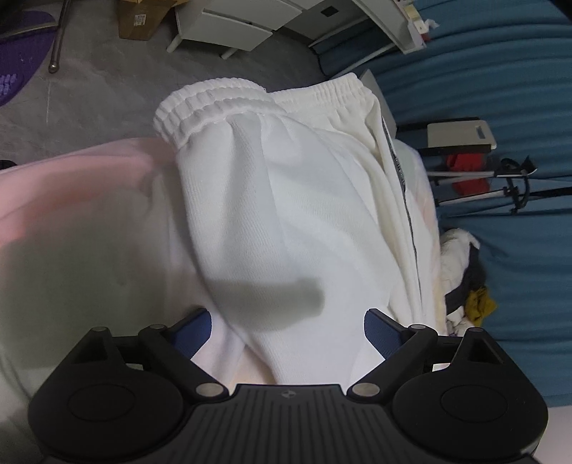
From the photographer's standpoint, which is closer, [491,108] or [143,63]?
[143,63]

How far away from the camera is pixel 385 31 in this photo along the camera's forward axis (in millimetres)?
947

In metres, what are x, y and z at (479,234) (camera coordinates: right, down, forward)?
(1.229, -0.090, 1.423)

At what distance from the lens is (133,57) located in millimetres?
702

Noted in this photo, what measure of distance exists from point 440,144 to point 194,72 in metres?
1.188

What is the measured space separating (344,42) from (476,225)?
154.5cm

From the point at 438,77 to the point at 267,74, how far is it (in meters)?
1.057

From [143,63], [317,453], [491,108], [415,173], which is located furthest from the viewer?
[491,108]

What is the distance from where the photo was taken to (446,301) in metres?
1.200

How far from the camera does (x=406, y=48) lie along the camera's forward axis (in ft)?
3.712

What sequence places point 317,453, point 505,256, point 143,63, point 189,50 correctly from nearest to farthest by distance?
point 317,453, point 143,63, point 189,50, point 505,256

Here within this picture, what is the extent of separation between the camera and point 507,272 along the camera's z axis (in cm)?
135.8

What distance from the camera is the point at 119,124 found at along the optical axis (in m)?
0.699

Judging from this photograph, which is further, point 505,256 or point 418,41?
point 505,256

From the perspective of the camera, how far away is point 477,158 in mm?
1180

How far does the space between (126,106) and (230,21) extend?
50.0 centimetres

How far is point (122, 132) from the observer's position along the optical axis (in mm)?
708

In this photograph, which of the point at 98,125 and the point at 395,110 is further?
the point at 395,110

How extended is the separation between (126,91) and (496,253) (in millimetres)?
2137

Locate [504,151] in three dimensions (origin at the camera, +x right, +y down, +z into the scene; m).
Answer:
(1.303, -0.586, 1.149)

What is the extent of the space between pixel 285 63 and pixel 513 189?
148.9 cm

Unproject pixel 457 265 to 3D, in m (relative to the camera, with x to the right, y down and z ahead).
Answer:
(0.897, 0.090, 1.233)

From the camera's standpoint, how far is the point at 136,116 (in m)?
0.743
